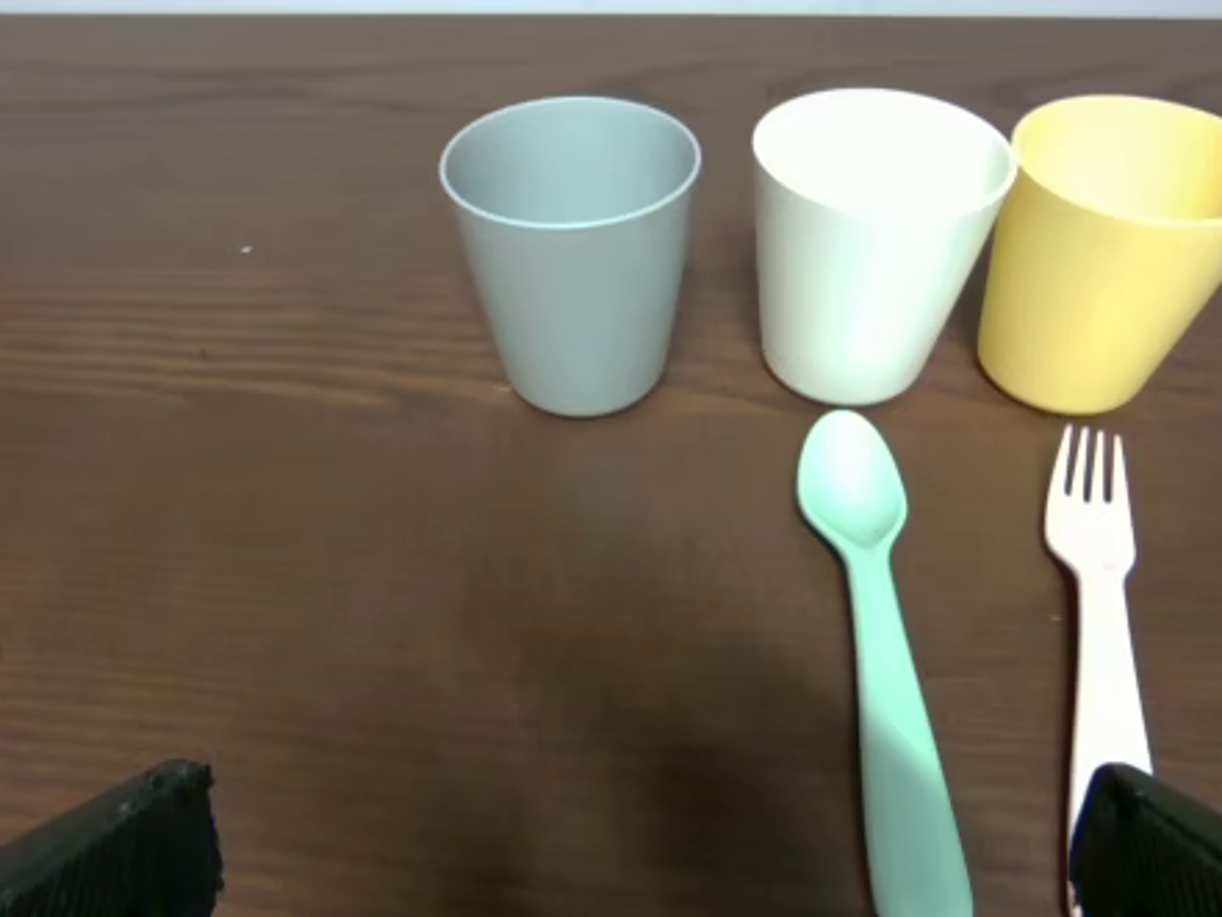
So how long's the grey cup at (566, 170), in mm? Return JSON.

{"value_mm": 102}

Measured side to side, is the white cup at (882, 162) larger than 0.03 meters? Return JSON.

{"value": true}

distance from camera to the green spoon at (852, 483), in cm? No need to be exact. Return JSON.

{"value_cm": 28}

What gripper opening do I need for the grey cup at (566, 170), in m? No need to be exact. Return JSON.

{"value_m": 0.06}

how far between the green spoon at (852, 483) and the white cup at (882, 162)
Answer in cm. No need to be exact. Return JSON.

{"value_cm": 11}

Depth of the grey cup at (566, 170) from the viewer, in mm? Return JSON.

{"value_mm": 301}

